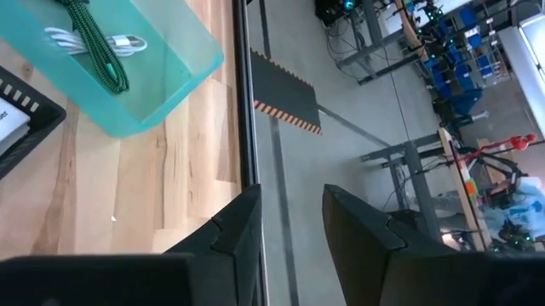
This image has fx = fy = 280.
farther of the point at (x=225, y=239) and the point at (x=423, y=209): the point at (x=423, y=209)
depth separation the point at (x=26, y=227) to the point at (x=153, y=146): 11.0 cm
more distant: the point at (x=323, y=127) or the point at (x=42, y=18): the point at (x=323, y=127)
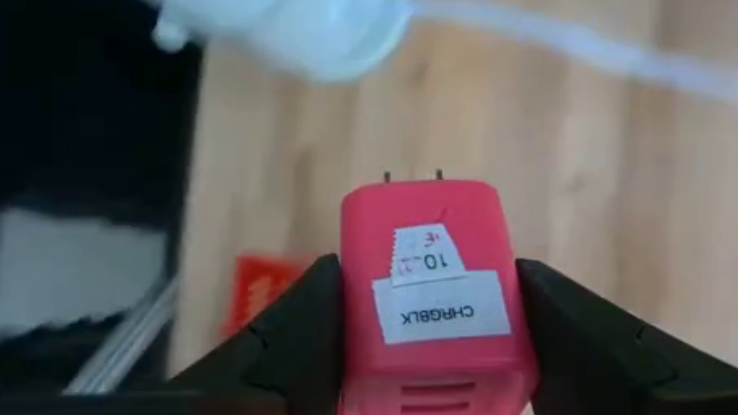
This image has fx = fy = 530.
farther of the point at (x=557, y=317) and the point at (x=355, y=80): the point at (x=355, y=80)
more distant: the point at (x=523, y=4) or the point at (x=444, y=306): the point at (x=523, y=4)
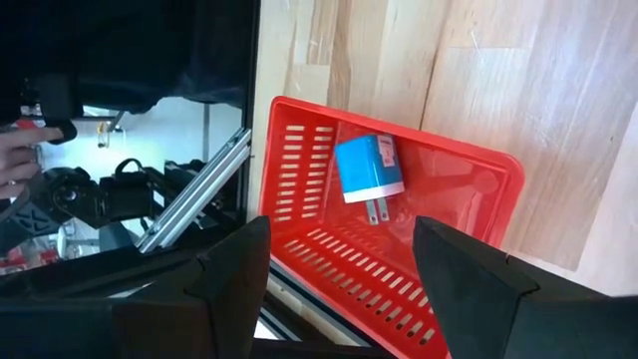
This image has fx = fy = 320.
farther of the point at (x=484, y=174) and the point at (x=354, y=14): the point at (x=354, y=14)
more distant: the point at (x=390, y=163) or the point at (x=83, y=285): the point at (x=83, y=285)
